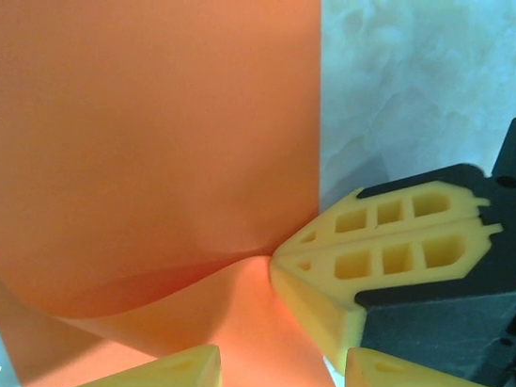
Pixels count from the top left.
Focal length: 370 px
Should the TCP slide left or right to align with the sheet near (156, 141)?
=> Left.
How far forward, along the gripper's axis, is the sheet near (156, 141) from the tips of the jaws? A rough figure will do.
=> 1 inch.
